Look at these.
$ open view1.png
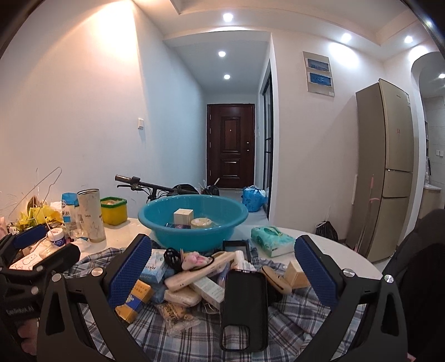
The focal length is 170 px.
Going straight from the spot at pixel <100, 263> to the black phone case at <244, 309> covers 34.8cm.
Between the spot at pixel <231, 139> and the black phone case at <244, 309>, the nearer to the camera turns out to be the black phone case at <244, 309>.
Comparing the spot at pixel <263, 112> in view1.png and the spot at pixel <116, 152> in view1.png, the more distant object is the spot at pixel <263, 112> in view1.png.
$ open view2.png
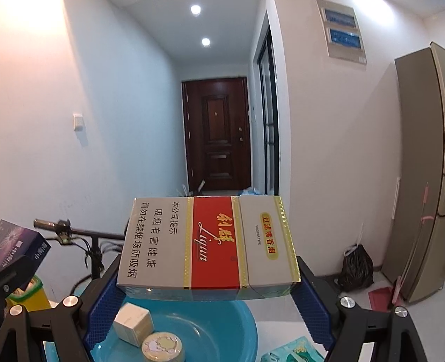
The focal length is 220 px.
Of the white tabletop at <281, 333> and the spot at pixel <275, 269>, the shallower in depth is the spot at pixel <275, 269>.
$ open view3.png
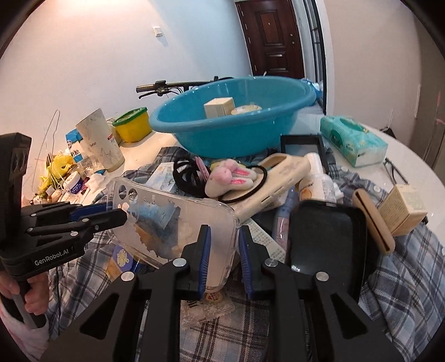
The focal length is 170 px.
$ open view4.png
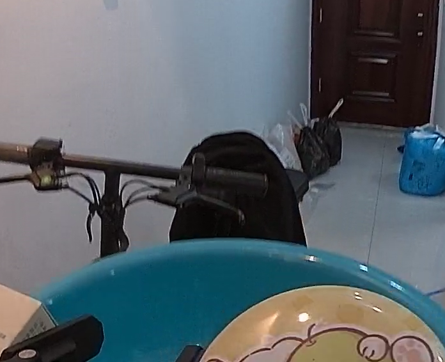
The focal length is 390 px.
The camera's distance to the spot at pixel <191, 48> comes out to 161.2cm.
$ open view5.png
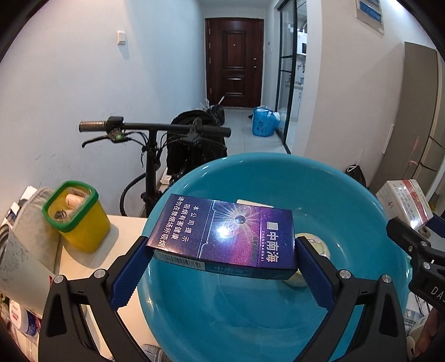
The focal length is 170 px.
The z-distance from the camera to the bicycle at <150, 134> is 44.9cm.
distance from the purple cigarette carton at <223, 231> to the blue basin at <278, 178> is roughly 20.7cm
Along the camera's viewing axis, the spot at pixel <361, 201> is 20.6cm out.
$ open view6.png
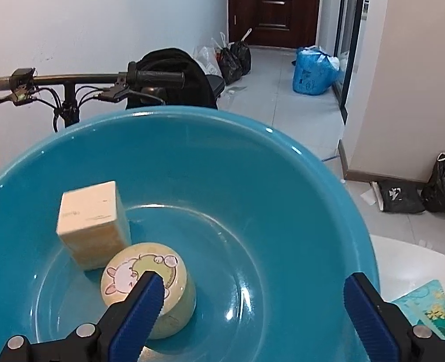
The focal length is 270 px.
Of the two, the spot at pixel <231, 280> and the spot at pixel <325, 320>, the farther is the spot at pixel <231, 280>.
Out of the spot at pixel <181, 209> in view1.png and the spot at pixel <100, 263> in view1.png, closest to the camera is the spot at pixel <100, 263> in view1.png.
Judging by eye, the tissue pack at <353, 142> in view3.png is 20.1cm from the camera.
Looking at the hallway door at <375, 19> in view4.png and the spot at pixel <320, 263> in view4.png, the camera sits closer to the spot at pixel <320, 263> in view4.png.
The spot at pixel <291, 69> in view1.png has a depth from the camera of 128.3cm.
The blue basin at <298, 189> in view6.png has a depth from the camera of 19.0cm.
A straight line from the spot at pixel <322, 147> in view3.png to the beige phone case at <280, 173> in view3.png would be 12.7cm long.
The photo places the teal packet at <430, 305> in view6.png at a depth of 14.2cm.
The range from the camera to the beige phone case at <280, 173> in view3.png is 14.7cm.
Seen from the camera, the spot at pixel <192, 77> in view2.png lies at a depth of 357.0cm.
